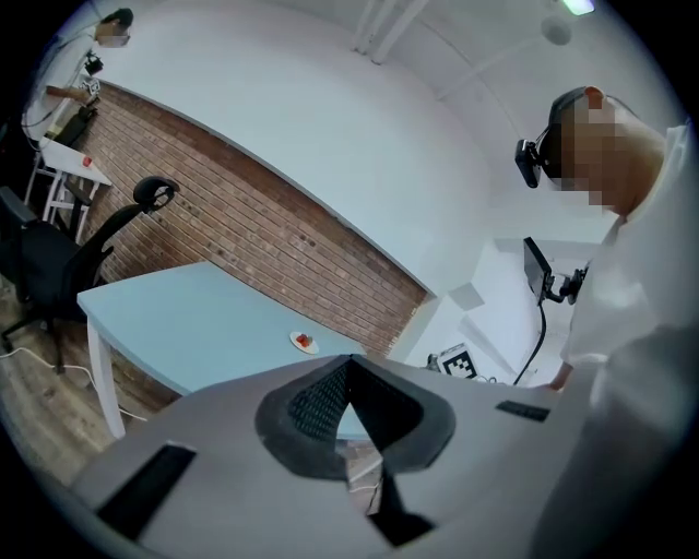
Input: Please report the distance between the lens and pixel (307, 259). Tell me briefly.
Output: I'd say 1031 mm.
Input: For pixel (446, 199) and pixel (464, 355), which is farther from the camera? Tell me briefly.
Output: I'd go with pixel (446, 199).
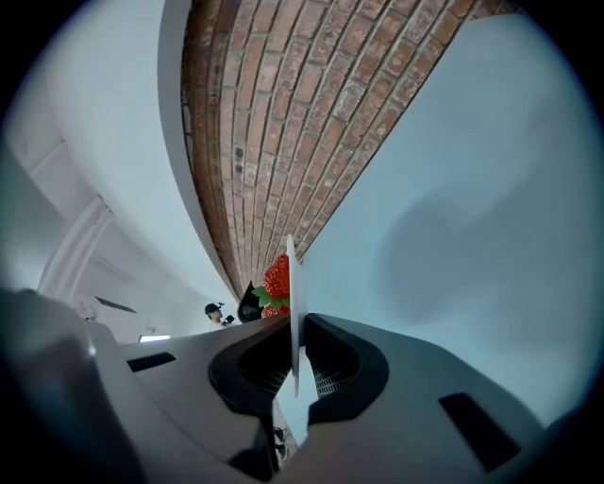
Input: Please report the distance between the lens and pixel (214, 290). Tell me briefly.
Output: I'd say 2273 mm.
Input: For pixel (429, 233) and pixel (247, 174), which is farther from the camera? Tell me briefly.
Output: I'd go with pixel (247, 174).
